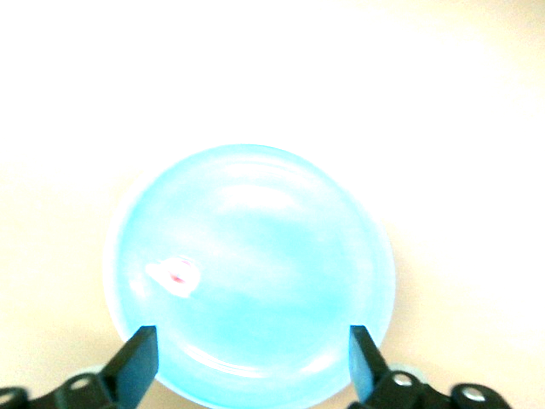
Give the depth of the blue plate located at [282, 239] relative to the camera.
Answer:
About 24.5 centimeters.
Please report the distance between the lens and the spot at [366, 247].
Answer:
About 22.7 centimeters.
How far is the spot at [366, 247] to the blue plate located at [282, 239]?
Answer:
About 6.1 centimeters.
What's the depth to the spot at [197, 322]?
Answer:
About 25.5 centimeters.
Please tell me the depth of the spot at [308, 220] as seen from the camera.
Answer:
About 24.1 centimeters.
